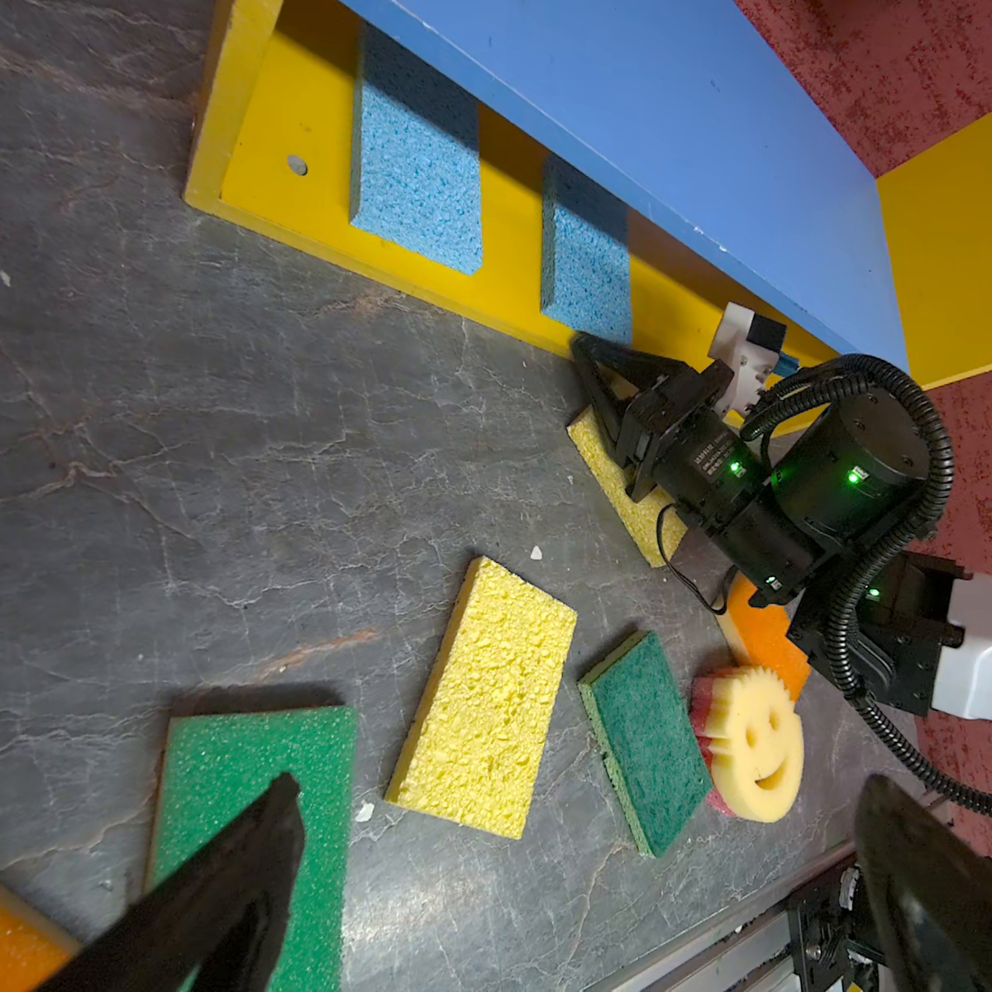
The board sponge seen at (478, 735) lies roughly 21.2 cm from the fingertips.
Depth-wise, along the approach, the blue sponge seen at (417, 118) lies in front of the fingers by 32.3 cm.
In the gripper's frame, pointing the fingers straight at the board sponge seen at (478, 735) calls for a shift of 5.0 cm left and 14.7 cm down.
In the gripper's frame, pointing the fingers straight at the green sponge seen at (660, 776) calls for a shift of 5.6 cm right and 23.1 cm down.
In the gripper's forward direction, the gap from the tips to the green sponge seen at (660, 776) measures 18.7 cm.
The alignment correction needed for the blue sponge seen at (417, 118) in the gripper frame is 9.0 cm left and 12.4 cm up.
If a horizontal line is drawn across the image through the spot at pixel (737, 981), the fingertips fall above it.
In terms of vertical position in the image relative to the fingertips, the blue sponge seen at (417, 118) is further up.
